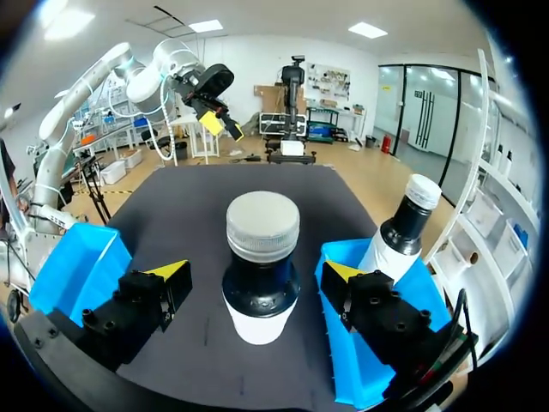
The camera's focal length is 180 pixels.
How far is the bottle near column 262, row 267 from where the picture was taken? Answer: 3.7 inches
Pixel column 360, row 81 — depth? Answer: 136.3 inches
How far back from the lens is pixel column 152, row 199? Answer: 17.4 inches
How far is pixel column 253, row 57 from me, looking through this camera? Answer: 125.1 inches
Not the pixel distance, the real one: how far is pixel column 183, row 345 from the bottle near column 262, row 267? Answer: 8.0 inches
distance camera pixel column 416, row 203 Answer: 5.0 inches
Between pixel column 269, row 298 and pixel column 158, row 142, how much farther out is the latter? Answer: 84.4 inches
